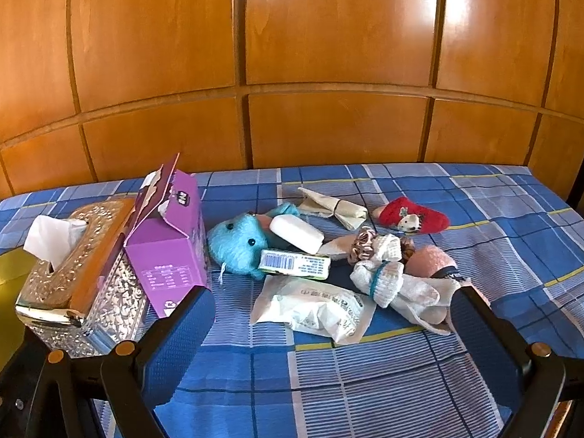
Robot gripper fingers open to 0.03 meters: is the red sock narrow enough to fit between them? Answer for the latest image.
Nope

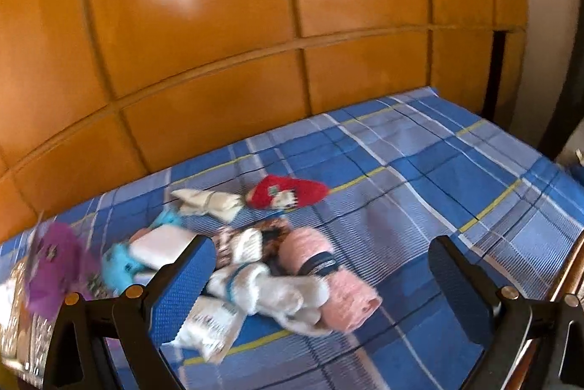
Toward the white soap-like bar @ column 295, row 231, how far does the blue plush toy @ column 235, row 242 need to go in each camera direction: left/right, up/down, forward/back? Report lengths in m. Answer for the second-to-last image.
right 0.068, up 0.013, back 0.002

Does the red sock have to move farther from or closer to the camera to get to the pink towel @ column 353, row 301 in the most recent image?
closer

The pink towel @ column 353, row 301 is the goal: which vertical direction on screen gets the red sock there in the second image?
down

